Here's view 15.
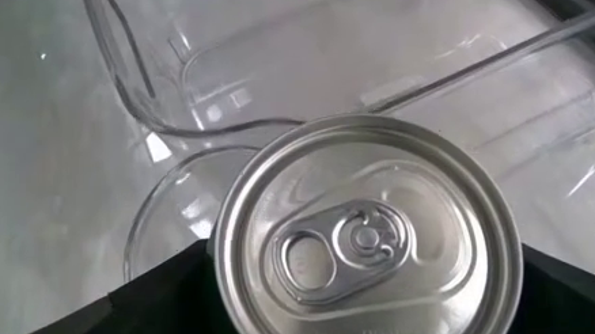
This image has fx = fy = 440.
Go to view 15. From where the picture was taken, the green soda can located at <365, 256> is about 7.5 centimeters away.
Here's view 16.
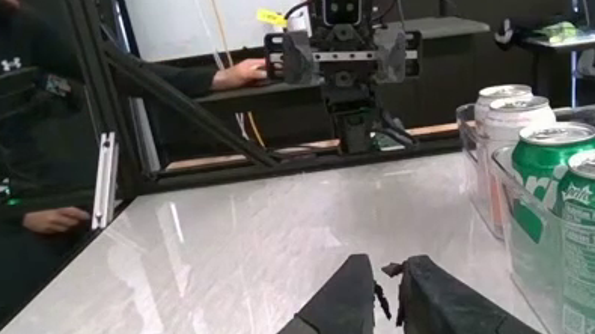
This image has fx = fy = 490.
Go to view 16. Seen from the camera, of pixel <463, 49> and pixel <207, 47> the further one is pixel <207, 47>.
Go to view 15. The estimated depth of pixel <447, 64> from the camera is 27.5 centimeters.
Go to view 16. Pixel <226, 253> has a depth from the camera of 52.5 centimeters.
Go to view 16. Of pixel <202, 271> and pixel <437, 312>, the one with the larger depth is pixel <202, 271>.
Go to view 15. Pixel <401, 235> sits 7.7 centimeters from the camera.
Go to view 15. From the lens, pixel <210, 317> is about 9.1 centimeters away.
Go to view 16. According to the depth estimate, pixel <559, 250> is 29.8 centimeters from the camera.
